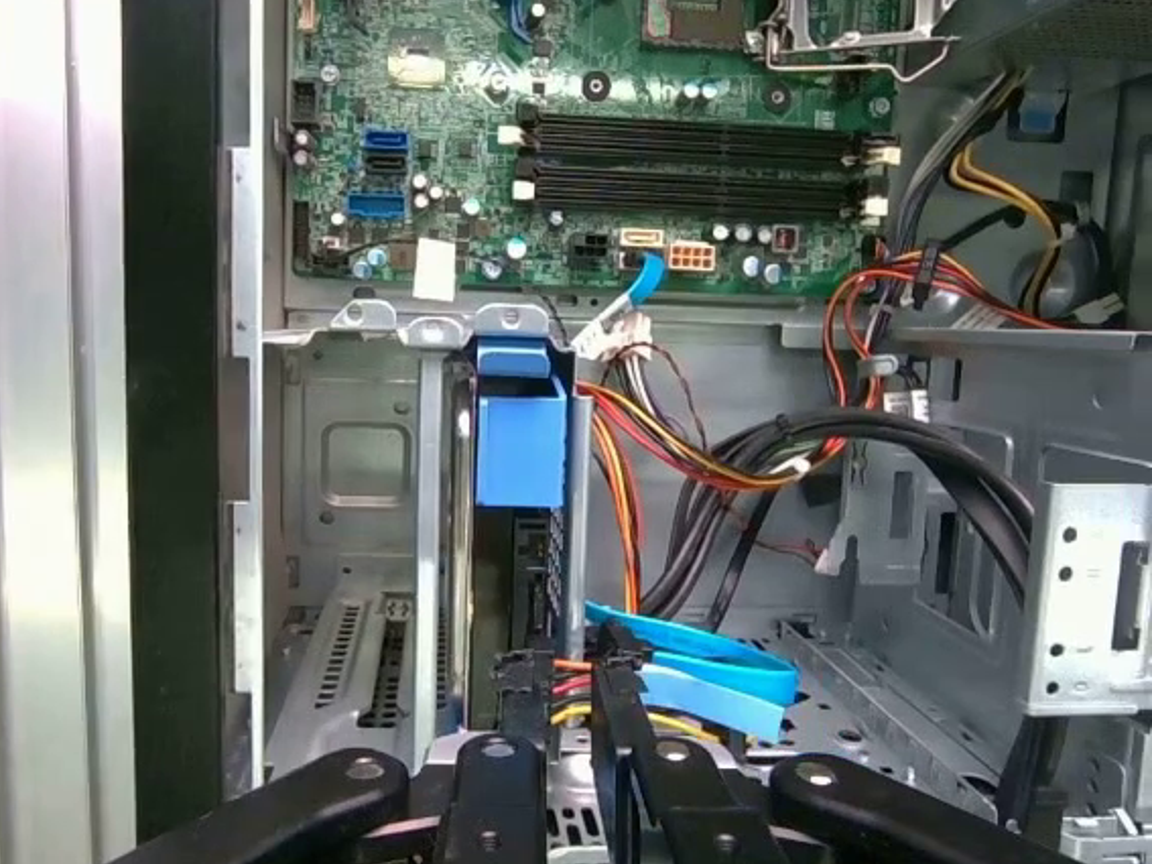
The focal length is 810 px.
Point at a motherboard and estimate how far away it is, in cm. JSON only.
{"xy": [535, 88], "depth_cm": 32.3}
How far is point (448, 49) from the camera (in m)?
0.320
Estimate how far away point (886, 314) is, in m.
0.328
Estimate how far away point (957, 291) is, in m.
0.303
